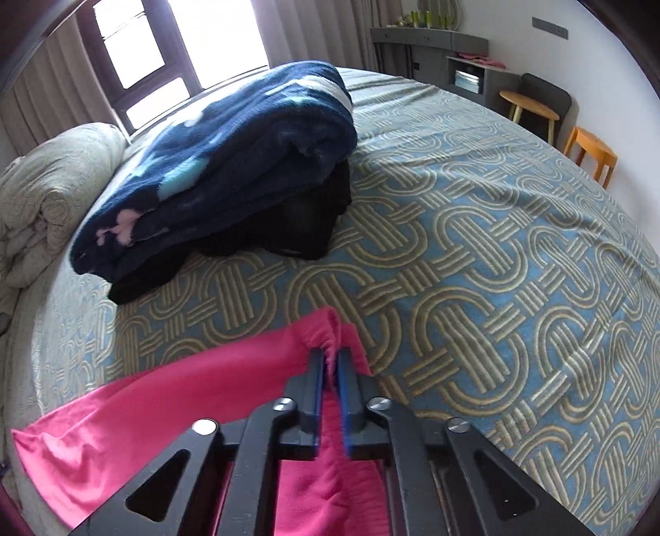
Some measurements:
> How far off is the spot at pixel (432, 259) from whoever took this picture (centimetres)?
16.8
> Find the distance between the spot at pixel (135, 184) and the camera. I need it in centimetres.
14.4
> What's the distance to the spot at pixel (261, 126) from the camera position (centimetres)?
12.2
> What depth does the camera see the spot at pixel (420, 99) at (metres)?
0.343
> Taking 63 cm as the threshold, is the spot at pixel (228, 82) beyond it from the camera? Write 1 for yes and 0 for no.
1
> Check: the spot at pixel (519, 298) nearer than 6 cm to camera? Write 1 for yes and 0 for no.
0
